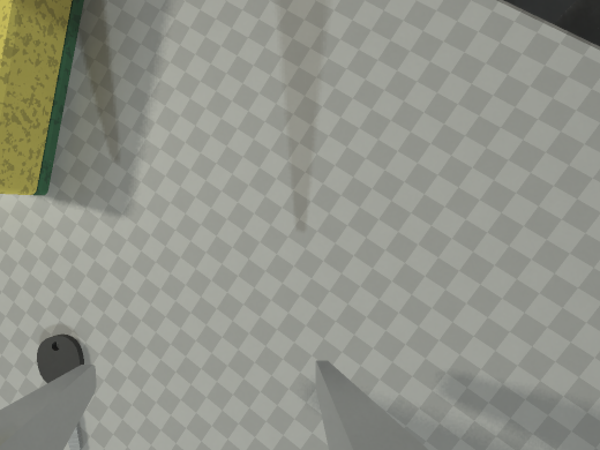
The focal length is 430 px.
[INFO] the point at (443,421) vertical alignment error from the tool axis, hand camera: Down: 2.5 centimetres
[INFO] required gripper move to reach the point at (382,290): Right: 6.1 centimetres, then up: 1.9 centimetres, then forward: 2.5 centimetres
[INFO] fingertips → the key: 9.0 centimetres
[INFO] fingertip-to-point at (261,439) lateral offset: Right: 1.7 centimetres
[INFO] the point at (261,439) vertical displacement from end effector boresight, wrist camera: Down: 4.2 centimetres
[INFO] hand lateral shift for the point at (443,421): Right: 8.1 centimetres
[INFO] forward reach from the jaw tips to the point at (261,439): 3.0 centimetres
